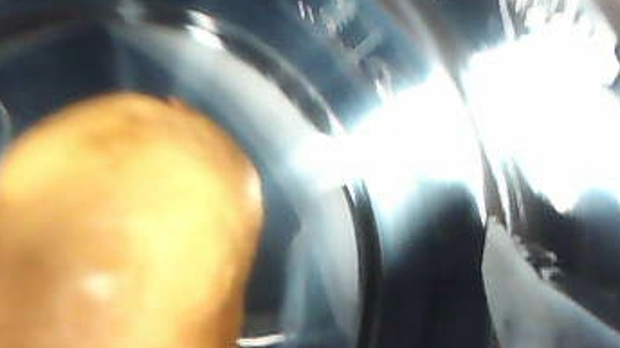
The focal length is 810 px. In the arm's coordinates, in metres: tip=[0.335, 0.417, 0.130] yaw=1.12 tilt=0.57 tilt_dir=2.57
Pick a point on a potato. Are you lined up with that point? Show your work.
Potato: pixel (92, 305)
Spot straight below the gripper: (204, 260)
Error right in the picture ≈ -0.019 m
Error up in the picture ≈ -0.008 m
Picture right, in the arm's axes = (cos(yaw), sin(yaw)) = (cos(1.12), sin(1.12)) = (0.436, 0.900)
Picture up, in the arm's axes = (-sin(yaw), cos(yaw)) = (-0.900, 0.436)
Move = error right × picture right + error up × picture up = -0.019 × (0.436, 0.900) + (-0.008) × (-0.900, 0.436) = (-0.001, -0.021) m
Target = tip + move = (0.335, 0.417) + (-0.001, -0.021) = (0.334, 0.396) m
Length of the move = √((-0.001)² + (-0.021)²) = 0.021 m
Lined up (within 0.02 m)? 0.021 ≥ 0.02, so no
